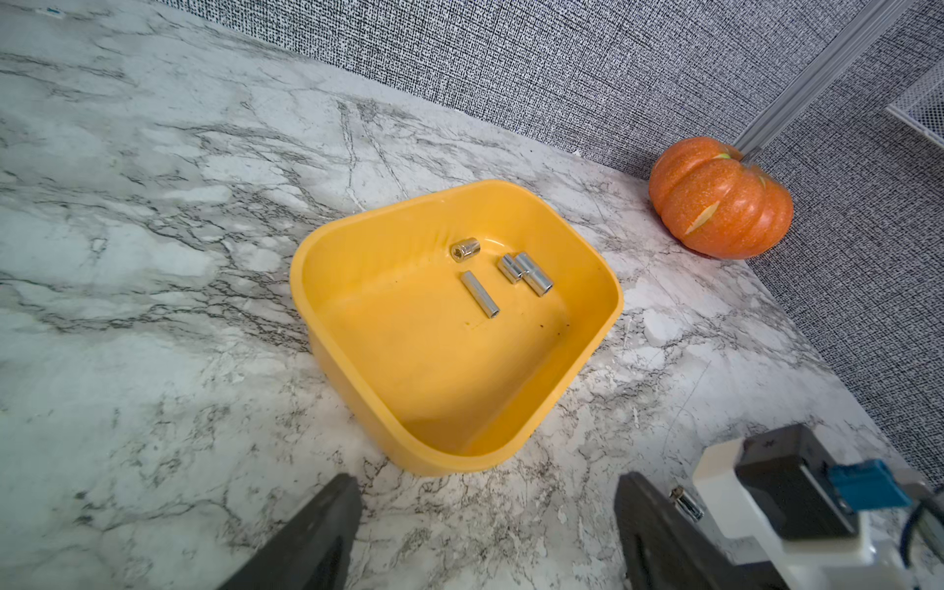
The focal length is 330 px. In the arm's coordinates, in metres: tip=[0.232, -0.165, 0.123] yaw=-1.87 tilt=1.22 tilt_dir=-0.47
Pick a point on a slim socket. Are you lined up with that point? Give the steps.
Slim socket: at (470, 281)
Going straight down, the gripper lands at: (393, 538)
Error right in the picture ~ 0.033 m
Error up in the picture ~ 0.174 m
Picture right, in the arm's axes = (cos(yaw), sin(yaw)) = (cos(-1.87), sin(-1.87)) = (-0.295, -0.956)
Picture up, in the arm's axes = (-sin(yaw), cos(yaw)) = (0.956, -0.295)
Move = error right * picture right + error up * picture up = 0.033 * (-0.295, -0.956) + 0.174 * (0.956, -0.295) = (0.157, -0.083) m
New position = tip + move = (0.232, -0.165) + (0.157, -0.083) = (0.389, -0.248) m
Distance to move = sqrt(0.157**2 + (-0.083)**2) = 0.178 m
Lined up (within 0.02 m)? 0.178 >= 0.02, so no
